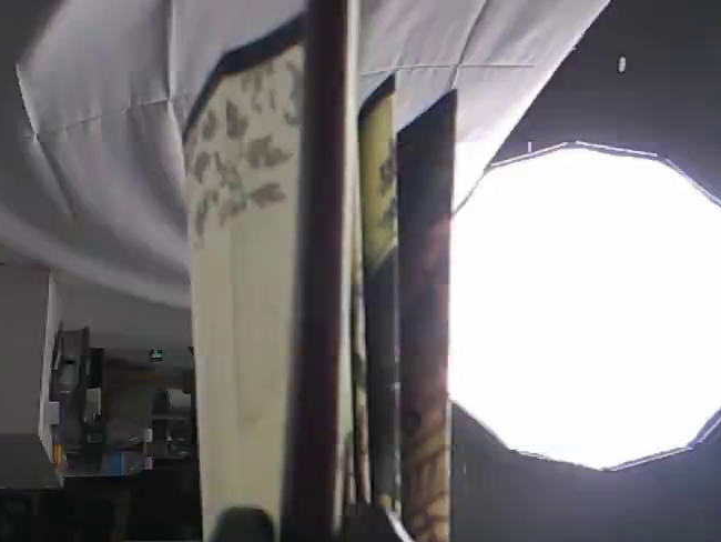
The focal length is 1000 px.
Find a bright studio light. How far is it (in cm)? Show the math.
Position in the image: (605, 273)
Endpoints: (579, 464), (625, 153)
Apparent size = sqrt((625 - 579)^2 + (464 - 153)^2) = 314 px
Real size: about 84.1 cm
Depth = focal length * real size / apparent size = 1000 * 84.1 / 314 = 267.8 cm
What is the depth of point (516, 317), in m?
2.66
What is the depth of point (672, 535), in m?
4.00
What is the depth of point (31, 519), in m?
3.82
